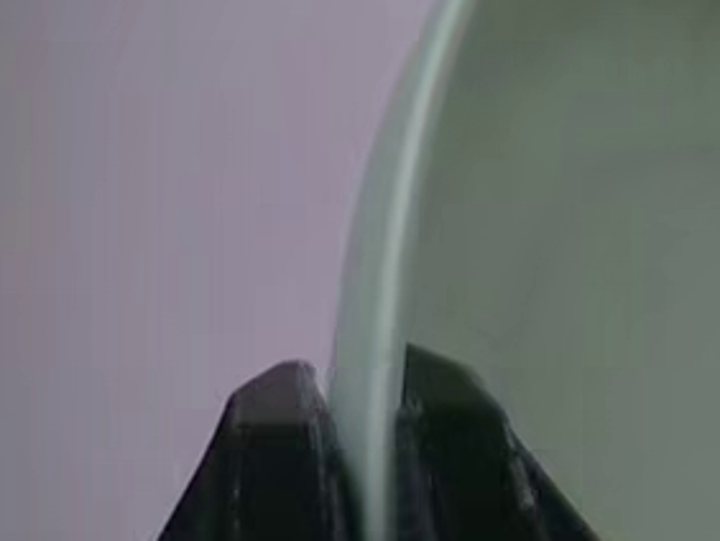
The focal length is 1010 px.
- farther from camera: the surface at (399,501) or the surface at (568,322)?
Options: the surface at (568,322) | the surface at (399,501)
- the surface at (568,322)
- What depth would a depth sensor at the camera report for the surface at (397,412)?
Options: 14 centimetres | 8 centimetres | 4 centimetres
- 8 centimetres
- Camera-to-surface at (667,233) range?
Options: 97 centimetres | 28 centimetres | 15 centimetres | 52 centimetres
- 15 centimetres
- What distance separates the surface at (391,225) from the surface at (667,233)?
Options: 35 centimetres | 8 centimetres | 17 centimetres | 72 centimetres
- 8 centimetres
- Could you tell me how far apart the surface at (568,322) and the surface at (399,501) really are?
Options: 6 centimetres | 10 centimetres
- 6 centimetres
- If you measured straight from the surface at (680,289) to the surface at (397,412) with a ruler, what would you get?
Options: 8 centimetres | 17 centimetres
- 8 centimetres
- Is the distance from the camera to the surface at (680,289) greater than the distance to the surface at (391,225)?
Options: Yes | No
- Yes
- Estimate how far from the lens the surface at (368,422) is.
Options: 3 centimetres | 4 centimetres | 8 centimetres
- 8 centimetres
